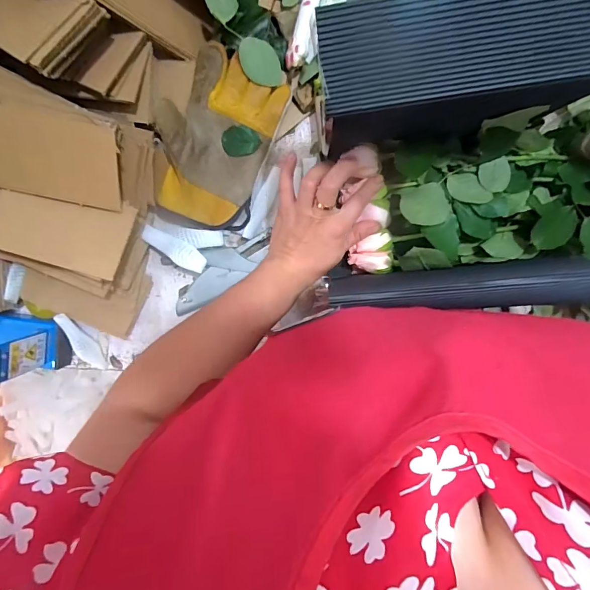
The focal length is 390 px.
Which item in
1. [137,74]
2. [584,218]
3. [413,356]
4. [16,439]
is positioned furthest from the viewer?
[16,439]

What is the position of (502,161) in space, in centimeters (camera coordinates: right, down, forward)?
(21.9, -14.1, 41.4)

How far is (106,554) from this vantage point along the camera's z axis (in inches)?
5.76

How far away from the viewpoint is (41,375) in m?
0.917

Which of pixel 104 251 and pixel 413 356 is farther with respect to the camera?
pixel 104 251

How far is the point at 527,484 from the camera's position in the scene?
141 mm

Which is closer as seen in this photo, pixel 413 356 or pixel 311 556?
pixel 311 556

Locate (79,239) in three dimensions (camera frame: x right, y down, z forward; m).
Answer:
(-0.224, -0.058, 0.407)

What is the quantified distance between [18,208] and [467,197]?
46.7 centimetres

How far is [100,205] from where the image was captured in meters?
0.404

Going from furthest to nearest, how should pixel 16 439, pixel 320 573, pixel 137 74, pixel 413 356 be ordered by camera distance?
pixel 16 439 → pixel 137 74 → pixel 413 356 → pixel 320 573

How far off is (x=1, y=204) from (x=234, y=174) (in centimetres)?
24.2

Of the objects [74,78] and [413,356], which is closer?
[413,356]

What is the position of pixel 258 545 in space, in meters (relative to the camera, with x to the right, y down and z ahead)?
(-0.012, 0.085, 0.133)

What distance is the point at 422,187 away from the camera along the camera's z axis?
410 millimetres

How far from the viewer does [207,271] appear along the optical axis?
0.480 metres

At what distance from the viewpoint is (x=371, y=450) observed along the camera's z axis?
0.143 metres

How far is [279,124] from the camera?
44.9 centimetres

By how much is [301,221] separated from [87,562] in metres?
0.316

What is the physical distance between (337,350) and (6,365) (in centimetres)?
42.0

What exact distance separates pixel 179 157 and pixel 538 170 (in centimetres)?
38.2

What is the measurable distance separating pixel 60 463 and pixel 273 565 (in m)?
0.121

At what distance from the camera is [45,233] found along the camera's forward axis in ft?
1.337
